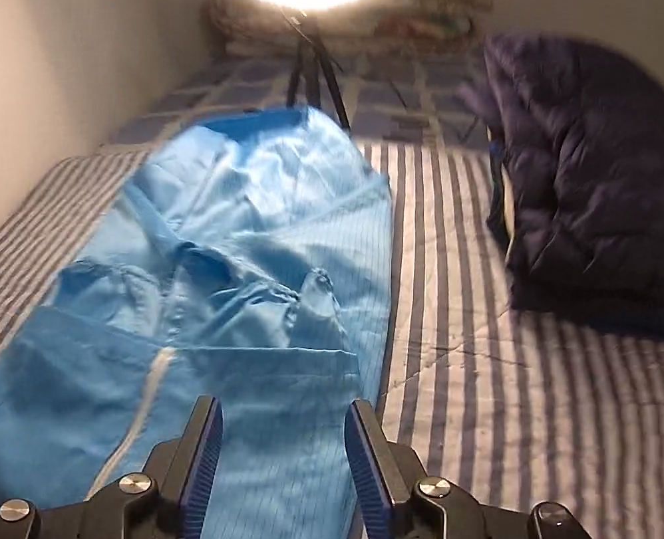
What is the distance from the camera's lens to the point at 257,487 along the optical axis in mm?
221

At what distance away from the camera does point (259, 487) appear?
22.1 centimetres

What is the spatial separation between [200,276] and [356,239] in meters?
0.14

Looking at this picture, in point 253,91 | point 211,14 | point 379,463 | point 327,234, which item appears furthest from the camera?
point 211,14

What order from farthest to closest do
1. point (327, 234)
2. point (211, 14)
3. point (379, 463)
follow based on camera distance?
point (211, 14) > point (327, 234) > point (379, 463)

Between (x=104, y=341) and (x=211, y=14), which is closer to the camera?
(x=104, y=341)

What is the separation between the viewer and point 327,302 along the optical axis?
0.972 feet

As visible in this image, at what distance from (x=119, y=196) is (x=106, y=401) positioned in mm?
286

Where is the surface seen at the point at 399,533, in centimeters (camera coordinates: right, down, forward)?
(1.5, 5.1, 6.8)

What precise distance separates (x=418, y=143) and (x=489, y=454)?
433 millimetres

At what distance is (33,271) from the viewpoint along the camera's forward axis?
1.204ft

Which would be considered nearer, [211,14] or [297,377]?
[297,377]

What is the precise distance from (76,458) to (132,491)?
0.747ft

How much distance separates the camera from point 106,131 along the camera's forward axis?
2.344 ft

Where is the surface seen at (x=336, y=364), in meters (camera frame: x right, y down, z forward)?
(0.004, 0.062, 0.266)

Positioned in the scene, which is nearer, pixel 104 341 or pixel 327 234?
pixel 104 341

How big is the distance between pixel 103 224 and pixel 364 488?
43.0 cm

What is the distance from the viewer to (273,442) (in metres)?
0.24

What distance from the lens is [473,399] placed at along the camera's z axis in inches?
10.47

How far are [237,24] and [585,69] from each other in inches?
39.47

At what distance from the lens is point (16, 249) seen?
0.40 metres

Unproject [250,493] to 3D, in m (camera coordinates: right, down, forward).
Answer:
(-0.046, 0.135, 0.218)

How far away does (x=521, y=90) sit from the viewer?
33.1 cm
